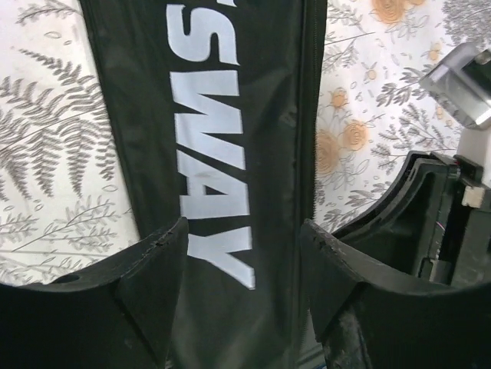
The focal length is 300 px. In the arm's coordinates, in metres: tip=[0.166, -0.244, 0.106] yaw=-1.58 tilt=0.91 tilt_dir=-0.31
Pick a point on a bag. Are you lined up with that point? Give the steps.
Bag: at (210, 82)
Spot straight below the gripper: (203, 210)
Gap right in the picture ≈ 0.004 m
Gap up in the picture ≈ 0.099 m
Picture right, in the arm's axes = (cos(yaw), sin(yaw)) = (cos(-1.58), sin(-1.58)) = (-0.009, -1.000)
Picture up, in the arm's axes = (-sin(yaw), cos(yaw)) = (1.000, -0.009)
Move = gap right · picture right + gap up · picture up = 0.004 · (-0.009, -1.000) + 0.099 · (1.000, -0.009) = (0.099, -0.005) m
New position = tip + move = (0.166, -0.244) + (0.099, -0.005) = (0.265, -0.249) m
Distance to move = √(0.099² + (-0.005)²) = 0.099 m
Lined up (within 0.02 m)? 0.099 ≥ 0.02, so no
